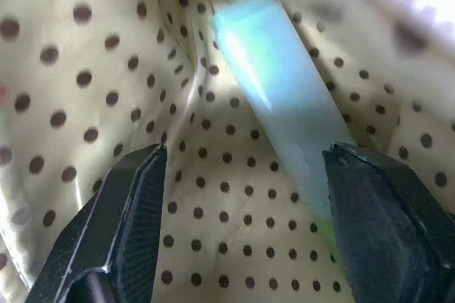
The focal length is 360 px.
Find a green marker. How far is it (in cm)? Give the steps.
Position in the image: (276, 95)
Edge pixels: (266, 133), (332, 97)
Span in pixels = √((332 - 266)² + (133 - 97)²) = 75 px
Actual span ≈ 2.6 cm
Distance from the camera = focal length × actual span / span in pixels = 360 × 2.6 / 75 = 12.5 cm
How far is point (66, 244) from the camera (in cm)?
6.5
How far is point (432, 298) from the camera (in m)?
0.060
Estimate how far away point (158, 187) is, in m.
0.084
